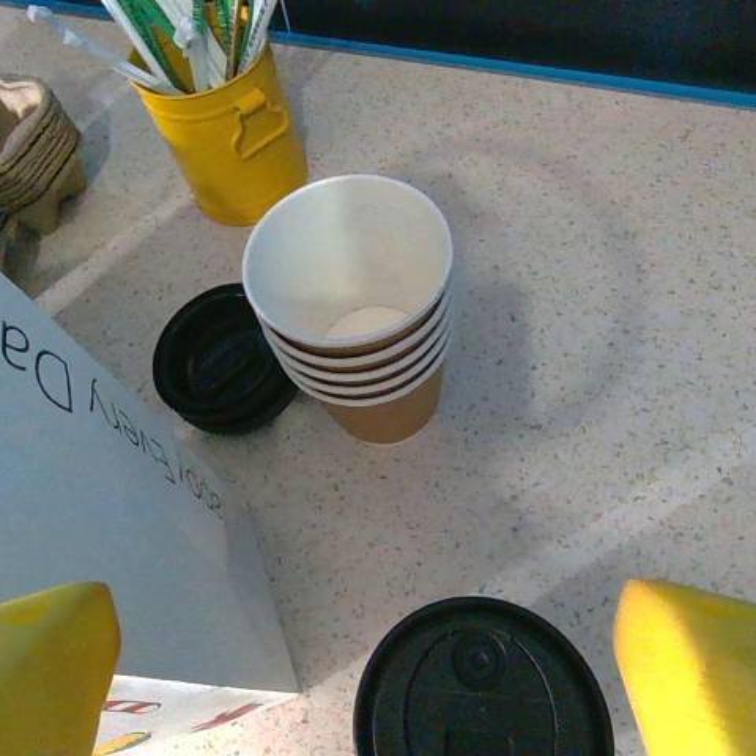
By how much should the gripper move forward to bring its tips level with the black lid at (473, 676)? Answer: The black lid at (473, 676) is 7.6 cm ahead.
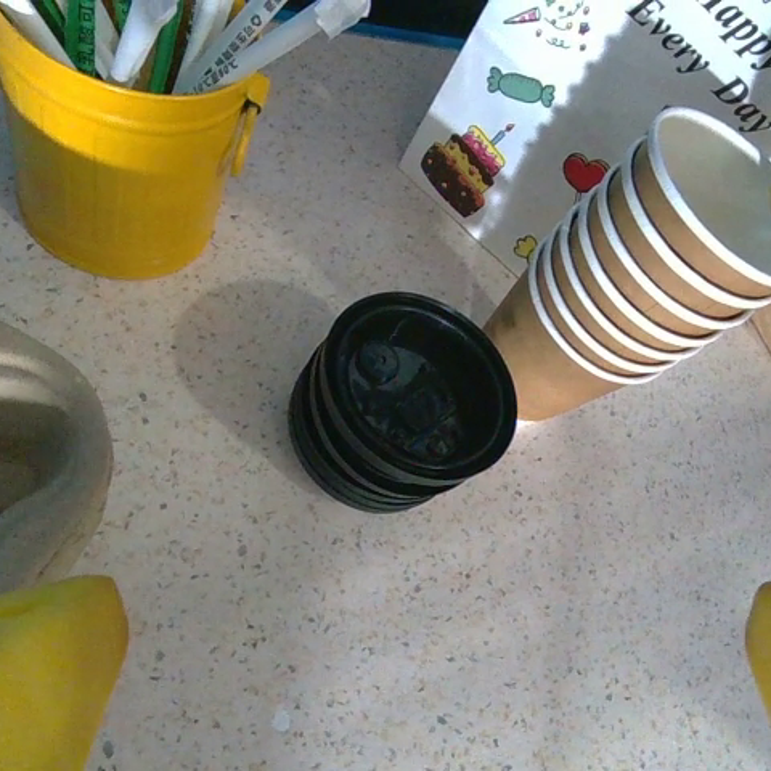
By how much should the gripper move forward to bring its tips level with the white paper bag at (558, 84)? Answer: The white paper bag at (558, 84) is 30.5 cm ahead.
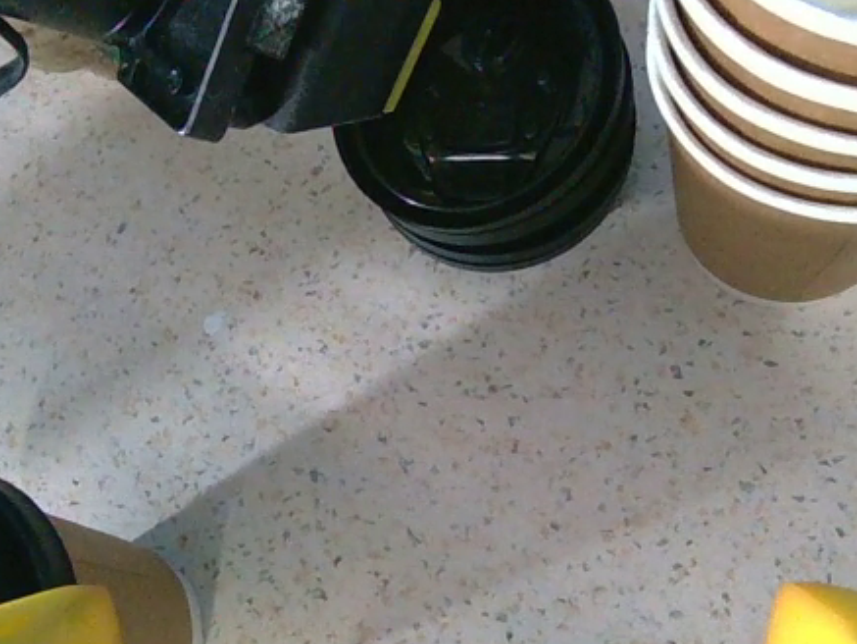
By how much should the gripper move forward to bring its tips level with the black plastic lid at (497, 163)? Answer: The black plastic lid at (497, 163) is 16.4 cm ahead.
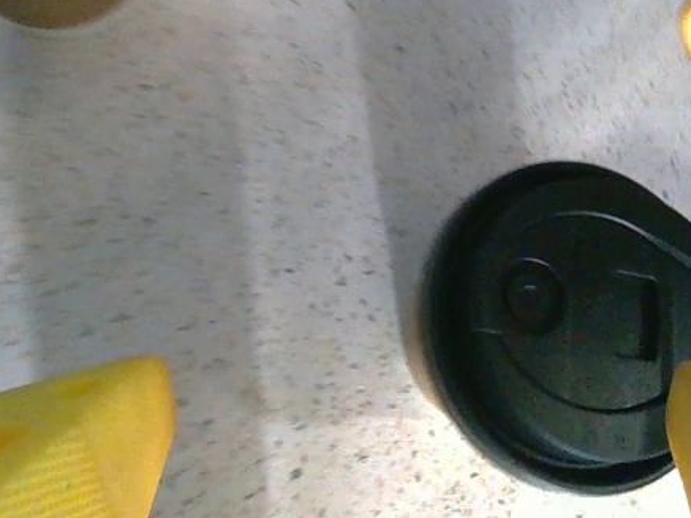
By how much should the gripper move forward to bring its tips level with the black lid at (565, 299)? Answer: The black lid at (565, 299) is 5.5 cm ahead.
